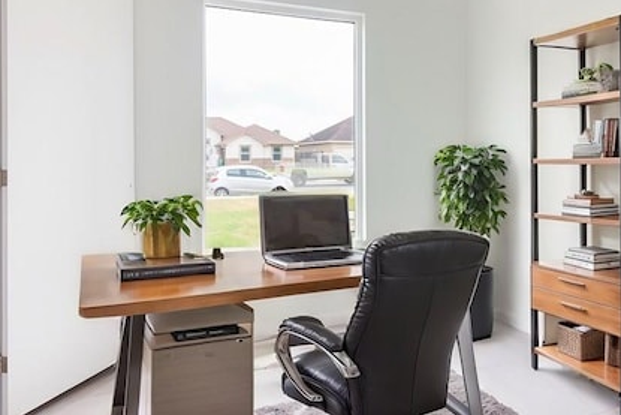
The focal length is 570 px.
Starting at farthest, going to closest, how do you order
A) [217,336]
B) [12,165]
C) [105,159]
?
[105,159] → [12,165] → [217,336]

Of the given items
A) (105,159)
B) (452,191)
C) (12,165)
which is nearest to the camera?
(12,165)

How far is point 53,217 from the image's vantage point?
10.4 feet

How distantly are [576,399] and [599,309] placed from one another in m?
0.52

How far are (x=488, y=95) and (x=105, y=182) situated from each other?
2.83 metres

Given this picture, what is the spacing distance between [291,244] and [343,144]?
1.88 metres

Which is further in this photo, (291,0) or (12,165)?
(291,0)

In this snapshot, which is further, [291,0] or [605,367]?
[291,0]

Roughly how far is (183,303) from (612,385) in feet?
7.26

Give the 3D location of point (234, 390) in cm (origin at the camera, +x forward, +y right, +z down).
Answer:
(241, -30, 75)

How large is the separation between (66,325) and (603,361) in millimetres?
2981

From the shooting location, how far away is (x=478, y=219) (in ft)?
13.2

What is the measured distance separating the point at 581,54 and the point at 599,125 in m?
0.65

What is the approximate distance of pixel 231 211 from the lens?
418 cm

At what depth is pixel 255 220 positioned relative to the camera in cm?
424

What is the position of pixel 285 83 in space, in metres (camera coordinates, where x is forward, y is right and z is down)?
(4.30, -0.18, -0.94)

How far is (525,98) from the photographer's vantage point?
3910 mm

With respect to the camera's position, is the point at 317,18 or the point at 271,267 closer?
the point at 271,267

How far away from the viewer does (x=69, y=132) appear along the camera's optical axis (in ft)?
10.7

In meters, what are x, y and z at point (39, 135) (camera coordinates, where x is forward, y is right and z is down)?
(3.08, -1.38, -0.37)

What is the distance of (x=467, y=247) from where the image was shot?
1993 millimetres

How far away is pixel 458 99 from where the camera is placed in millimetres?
4615

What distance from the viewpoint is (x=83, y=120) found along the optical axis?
3341mm
